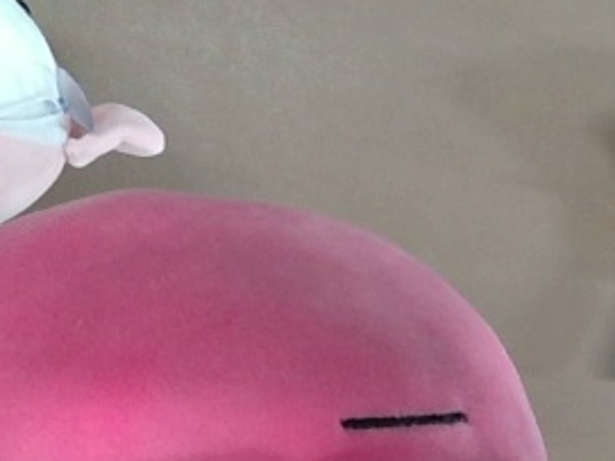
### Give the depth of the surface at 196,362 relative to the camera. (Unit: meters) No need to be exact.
0.17 meters

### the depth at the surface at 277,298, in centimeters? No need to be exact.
18 centimeters

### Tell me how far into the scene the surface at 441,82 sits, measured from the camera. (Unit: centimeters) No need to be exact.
62 centimeters

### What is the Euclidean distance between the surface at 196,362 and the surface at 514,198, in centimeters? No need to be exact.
53 centimeters

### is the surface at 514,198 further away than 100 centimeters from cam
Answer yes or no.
No

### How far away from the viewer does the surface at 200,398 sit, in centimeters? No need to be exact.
17 centimeters

